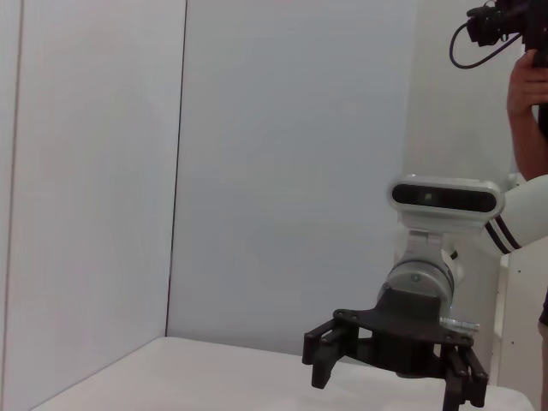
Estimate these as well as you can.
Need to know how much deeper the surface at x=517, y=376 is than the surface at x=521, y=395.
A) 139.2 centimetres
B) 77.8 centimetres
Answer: B) 77.8 centimetres
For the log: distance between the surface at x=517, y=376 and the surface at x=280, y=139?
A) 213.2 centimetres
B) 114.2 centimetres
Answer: B) 114.2 centimetres
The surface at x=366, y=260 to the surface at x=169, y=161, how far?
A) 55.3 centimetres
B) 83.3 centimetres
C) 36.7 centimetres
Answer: C) 36.7 centimetres
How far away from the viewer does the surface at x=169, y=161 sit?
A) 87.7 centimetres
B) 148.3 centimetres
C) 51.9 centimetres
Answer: A) 87.7 centimetres
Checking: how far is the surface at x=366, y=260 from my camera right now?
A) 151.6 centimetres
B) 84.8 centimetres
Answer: B) 84.8 centimetres
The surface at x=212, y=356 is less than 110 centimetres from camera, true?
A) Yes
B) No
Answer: A) Yes
